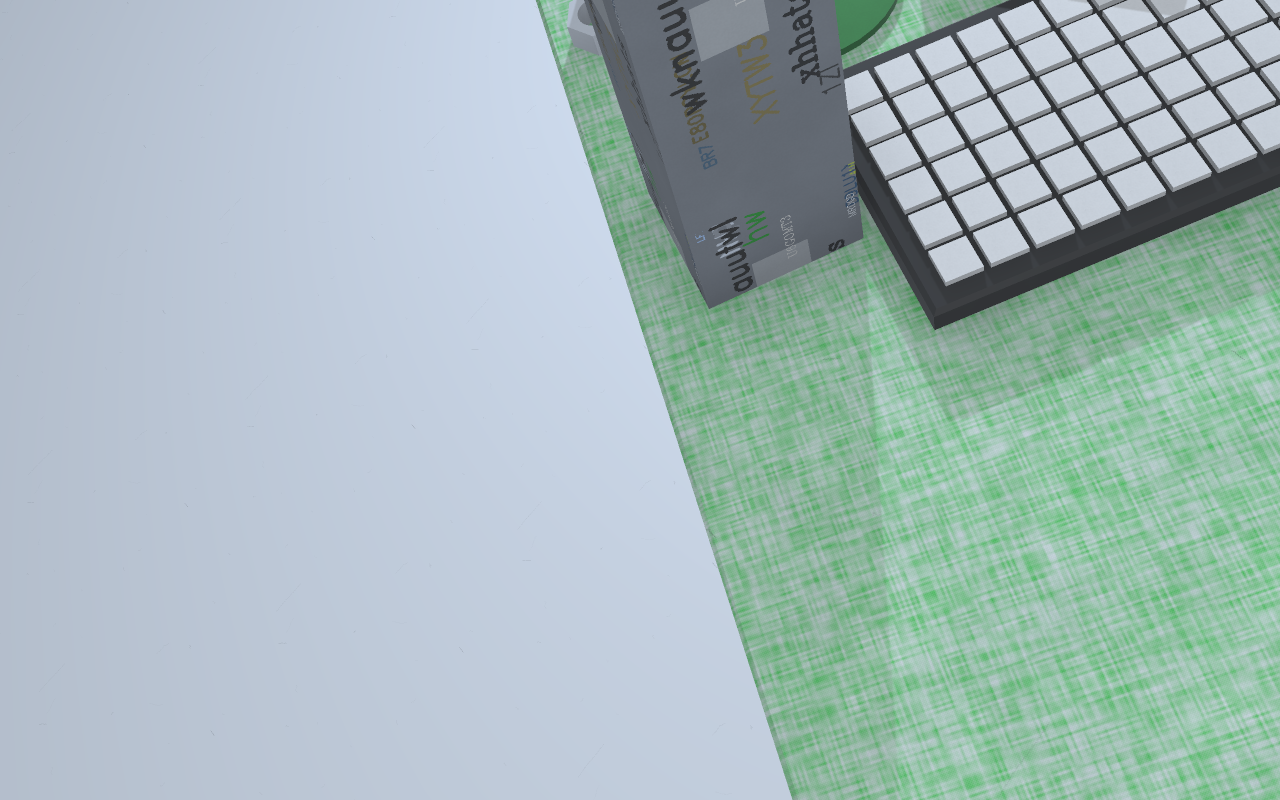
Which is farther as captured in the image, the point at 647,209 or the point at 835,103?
the point at 647,209

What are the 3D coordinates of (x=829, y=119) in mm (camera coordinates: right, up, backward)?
(69, 102, -527)

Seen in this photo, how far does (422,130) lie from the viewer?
148.6 centimetres

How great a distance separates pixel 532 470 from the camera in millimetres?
1275

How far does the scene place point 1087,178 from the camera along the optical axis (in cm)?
57.1

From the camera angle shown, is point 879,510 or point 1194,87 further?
point 1194,87

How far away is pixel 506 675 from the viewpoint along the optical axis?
119.1 centimetres

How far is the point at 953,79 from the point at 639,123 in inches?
6.06

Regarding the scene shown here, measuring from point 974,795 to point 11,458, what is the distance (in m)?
1.161

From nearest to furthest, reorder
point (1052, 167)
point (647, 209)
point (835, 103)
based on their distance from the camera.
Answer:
point (835, 103)
point (1052, 167)
point (647, 209)

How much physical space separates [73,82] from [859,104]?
126.9cm

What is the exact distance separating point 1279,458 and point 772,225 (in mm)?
204

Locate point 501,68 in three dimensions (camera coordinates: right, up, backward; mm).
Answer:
(-143, 343, -1504)

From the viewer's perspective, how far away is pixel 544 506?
1.256 m

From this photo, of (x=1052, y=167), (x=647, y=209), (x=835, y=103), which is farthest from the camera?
(x=647, y=209)

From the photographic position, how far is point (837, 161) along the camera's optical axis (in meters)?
0.549

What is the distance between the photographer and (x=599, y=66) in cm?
67.2

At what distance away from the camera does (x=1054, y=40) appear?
60.5 cm

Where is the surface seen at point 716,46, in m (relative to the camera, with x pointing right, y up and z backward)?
(0.025, 0.115, -0.474)

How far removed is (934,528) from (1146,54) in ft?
0.722

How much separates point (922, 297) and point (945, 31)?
13.2 centimetres

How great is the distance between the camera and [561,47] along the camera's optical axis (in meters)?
0.682
